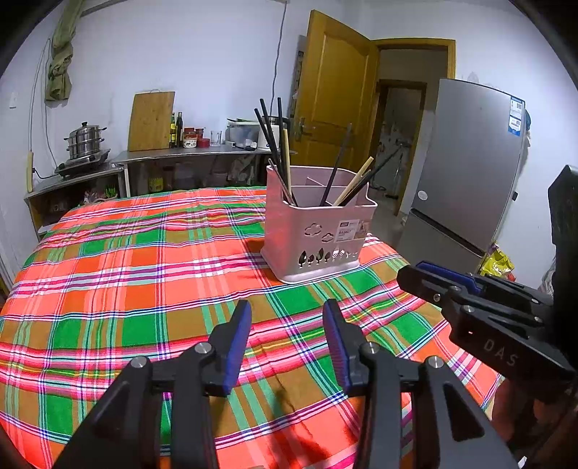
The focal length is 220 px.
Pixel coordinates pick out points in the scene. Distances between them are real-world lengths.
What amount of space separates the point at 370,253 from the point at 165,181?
1.475 metres

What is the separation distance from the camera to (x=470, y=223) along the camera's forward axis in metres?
0.758

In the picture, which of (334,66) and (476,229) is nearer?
(476,229)

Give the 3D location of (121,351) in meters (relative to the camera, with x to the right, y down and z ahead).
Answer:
(-0.169, 0.106, 0.163)

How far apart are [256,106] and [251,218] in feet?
5.008

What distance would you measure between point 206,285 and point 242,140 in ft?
4.723

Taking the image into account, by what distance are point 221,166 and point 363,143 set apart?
1.306 metres

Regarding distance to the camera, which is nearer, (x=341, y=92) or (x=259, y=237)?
(x=259, y=237)

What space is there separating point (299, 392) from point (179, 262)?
0.785ft

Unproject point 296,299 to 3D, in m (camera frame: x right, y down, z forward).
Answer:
(0.014, 0.065, 0.274)

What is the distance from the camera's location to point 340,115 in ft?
5.036

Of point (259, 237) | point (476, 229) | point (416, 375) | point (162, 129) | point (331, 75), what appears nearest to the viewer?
point (416, 375)

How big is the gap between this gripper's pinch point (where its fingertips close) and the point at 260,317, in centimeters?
12.4

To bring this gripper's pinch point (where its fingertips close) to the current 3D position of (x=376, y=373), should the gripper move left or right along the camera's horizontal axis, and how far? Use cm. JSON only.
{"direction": "right", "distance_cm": 3.1}

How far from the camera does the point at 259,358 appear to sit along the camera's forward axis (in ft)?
0.644

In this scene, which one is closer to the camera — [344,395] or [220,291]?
[344,395]

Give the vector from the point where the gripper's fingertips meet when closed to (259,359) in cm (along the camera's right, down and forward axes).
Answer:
(-2.4, 7.3, 6.5)

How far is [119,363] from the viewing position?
15.2cm

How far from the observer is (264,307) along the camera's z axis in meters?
0.256

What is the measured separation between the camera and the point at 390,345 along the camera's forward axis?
0.215 metres

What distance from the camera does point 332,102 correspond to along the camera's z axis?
1441 mm

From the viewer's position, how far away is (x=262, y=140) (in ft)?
4.280

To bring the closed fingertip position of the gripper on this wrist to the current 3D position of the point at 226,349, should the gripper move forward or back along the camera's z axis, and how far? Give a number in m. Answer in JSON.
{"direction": "back", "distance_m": 0.053}

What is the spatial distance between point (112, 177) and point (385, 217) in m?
2.911

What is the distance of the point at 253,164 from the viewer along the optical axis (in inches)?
64.81

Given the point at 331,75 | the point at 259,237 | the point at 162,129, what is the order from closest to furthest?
1. the point at 259,237
2. the point at 162,129
3. the point at 331,75

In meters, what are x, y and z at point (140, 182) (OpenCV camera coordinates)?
(-0.976, -0.445, 1.220)
